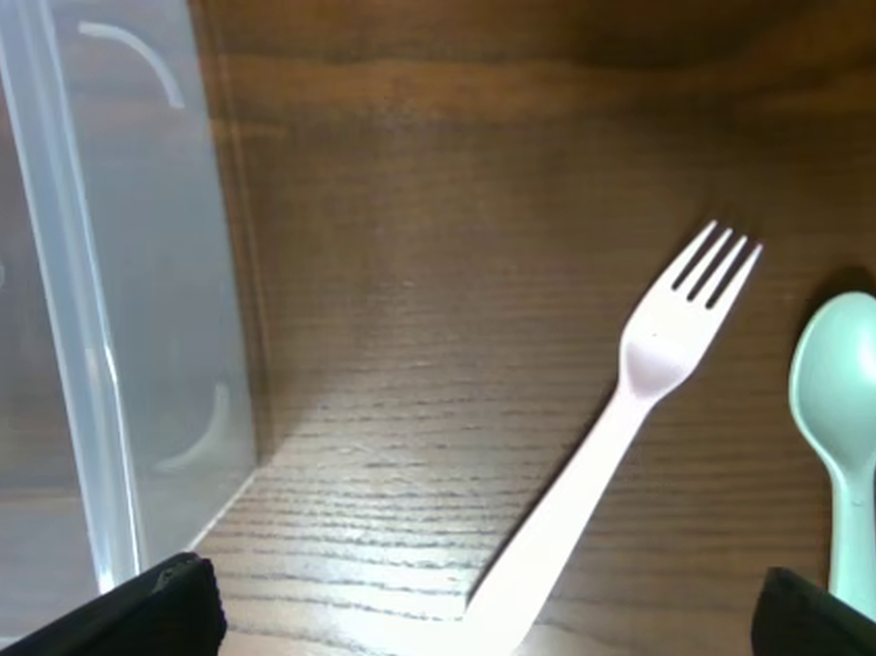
### If the end effector should aim straight at the fork @ (688, 299), what in-plane move is needed? Reply in plain English.
The end effector points straight at the fork @ (688, 299) after shifting 6.5 centimeters right and 0.4 centimeters up.

### Say how far the tool tip is from the container @ (38, 459). Reply in plain English.
The distance separating the container @ (38, 459) from the fingertips is 21.3 centimeters.

### State the lateral offset of the mint-green plastic spoon @ (845, 387) with respect to the gripper tips. Reply in plain English.
Seen from the wrist camera, the mint-green plastic spoon @ (845, 387) is offset from the fingertips by 11.2 centimeters right.

